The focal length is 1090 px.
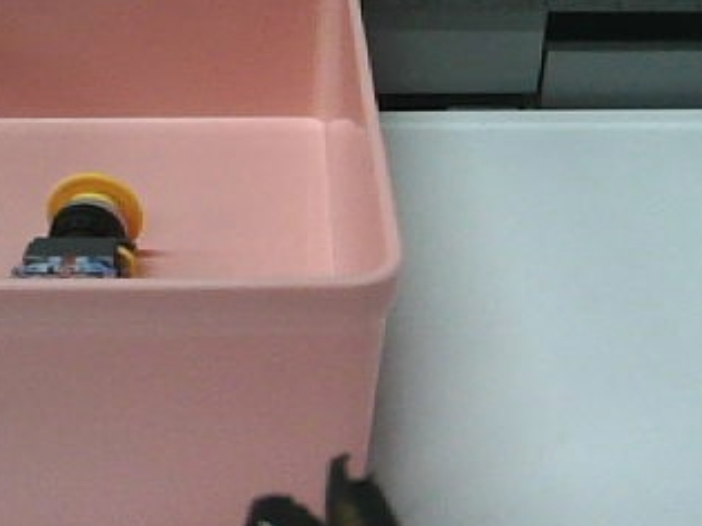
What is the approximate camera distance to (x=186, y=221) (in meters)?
0.485

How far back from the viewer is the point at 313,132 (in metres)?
0.562

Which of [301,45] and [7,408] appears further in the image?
[301,45]

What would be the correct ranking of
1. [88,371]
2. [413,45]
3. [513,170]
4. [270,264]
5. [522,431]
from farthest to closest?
[413,45] > [513,170] > [270,264] > [522,431] > [88,371]

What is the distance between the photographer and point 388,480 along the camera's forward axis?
354 millimetres

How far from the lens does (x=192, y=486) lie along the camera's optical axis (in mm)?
303

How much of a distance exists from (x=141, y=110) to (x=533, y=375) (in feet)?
0.885

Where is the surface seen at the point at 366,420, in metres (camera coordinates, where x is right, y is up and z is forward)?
(0.004, -0.042, 0.296)

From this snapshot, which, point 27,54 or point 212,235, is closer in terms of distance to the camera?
point 212,235

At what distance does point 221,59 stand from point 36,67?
0.094 metres

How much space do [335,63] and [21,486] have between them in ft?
0.919

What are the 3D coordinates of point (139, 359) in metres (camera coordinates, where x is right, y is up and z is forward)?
(-0.054, -0.025, 0.275)

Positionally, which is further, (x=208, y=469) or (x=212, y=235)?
(x=212, y=235)

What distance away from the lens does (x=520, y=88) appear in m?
0.603

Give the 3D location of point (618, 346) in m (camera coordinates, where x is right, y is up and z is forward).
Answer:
(0.100, -0.031, 0.419)

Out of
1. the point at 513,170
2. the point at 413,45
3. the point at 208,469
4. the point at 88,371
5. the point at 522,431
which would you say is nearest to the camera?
the point at 88,371

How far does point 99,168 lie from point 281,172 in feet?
0.289

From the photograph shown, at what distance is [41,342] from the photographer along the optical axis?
27.0 centimetres

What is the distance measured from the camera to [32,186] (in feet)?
1.666

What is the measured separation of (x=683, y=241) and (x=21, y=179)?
0.302m

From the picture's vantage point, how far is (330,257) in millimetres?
464

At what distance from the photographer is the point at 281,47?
1.818 feet

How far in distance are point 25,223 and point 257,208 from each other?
0.103m
